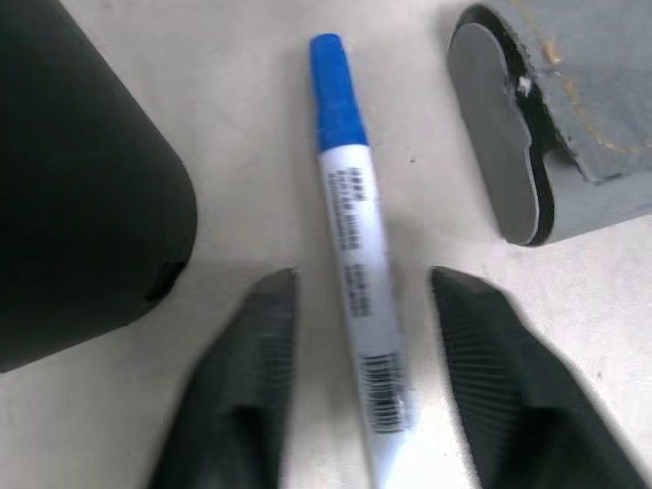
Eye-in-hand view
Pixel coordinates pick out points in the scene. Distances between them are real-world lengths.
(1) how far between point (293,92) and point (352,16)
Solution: 0.030 m
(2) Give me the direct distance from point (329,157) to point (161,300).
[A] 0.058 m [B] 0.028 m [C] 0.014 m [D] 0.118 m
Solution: [A]
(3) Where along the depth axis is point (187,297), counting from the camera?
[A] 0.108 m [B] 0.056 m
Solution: [A]
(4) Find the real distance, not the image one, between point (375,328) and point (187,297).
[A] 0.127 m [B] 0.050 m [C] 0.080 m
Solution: [B]
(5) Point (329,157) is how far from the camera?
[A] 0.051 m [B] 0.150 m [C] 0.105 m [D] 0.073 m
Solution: [C]
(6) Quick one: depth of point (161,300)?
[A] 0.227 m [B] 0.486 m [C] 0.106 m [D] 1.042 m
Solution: [C]
